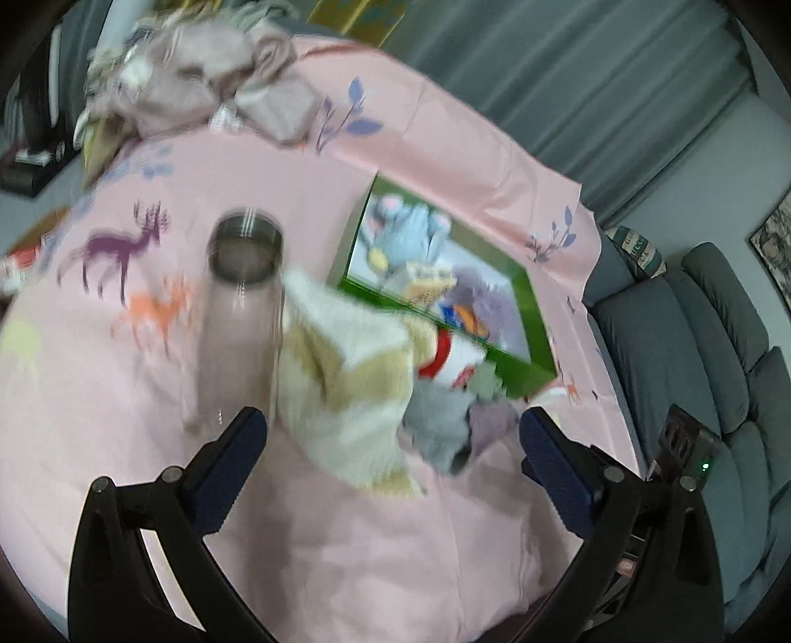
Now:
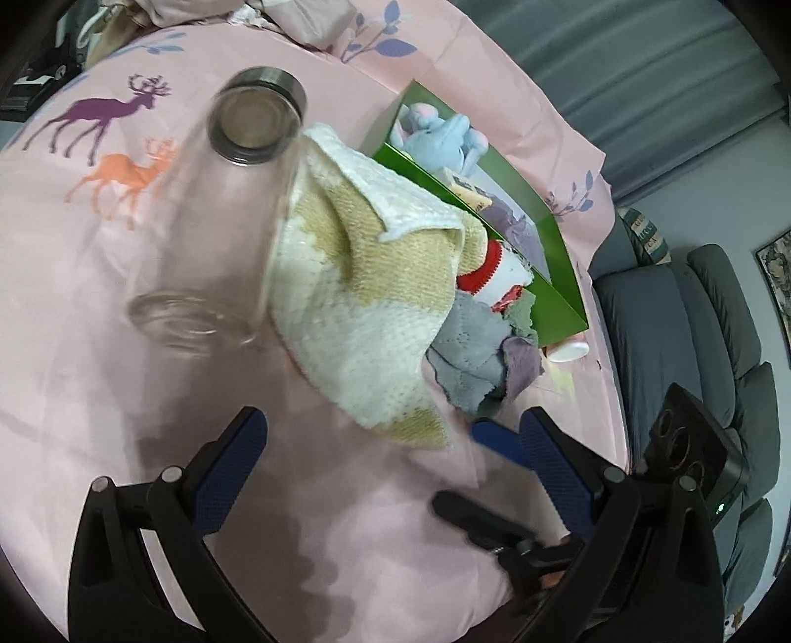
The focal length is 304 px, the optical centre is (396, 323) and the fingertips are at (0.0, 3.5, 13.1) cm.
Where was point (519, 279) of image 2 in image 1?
[470, 360]
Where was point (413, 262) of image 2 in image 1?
[371, 374]
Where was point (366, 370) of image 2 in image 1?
[349, 449]
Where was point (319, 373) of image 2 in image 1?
[316, 454]
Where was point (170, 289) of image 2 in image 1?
[208, 407]
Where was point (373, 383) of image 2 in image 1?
[356, 457]
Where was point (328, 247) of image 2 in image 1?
[310, 371]
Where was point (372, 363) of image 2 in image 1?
[352, 444]
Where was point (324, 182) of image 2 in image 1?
[301, 323]
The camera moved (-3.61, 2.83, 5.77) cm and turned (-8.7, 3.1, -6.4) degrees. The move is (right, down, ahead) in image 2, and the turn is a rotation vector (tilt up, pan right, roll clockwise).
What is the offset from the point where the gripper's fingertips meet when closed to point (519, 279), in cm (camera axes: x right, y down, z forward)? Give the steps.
Match in image 1: (470, 360)
Lens distortion: too large to triangulate
Estimated depth ≈ 19.0 cm
Right of the camera ≈ 8.2 cm
Down from the camera ≈ -3.0 cm
From the fingertips = (right, down, depth) - fingertips = (8.2, -3.0, 19.0) - (0.0, 3.5, 13.1) = (8.2, -6.5, 5.9) cm
Between the fingers? no
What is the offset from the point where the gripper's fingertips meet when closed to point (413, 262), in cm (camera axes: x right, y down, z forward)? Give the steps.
Match in image 1: (371, 374)
Lens distortion: small
Without the rotation = (371, 374) rotated by (8.7, -3.1, 6.4) degrees = (352, 324)
Parallax in y = 324 - 262 = 62 px
Pixels from centre = 324 - 323 = 1 px
Depth = (focal length · move down - pixels from centre · move ahead) / parallax = (304 · 2.83 - 1 · 5.77) / 62 = (860.32 - 5.77) / 62 = 854.55 / 62 = 13.8 cm
Right of the camera = (x - centre x) · depth / focal length = (413 - 396) · 13.8 / 304 = 0.8 cm
Down from the camera = (y - centre y) · depth / focal length = (262 - 323) · 13.8 / 304 = -2.8 cm
From the fingertips = (right, down, depth) - fingertips = (0.8, -2.8, 13.8) - (0.0, 3.5, 13.1) = (0.8, -6.3, 0.7) cm
Between the fingers? no
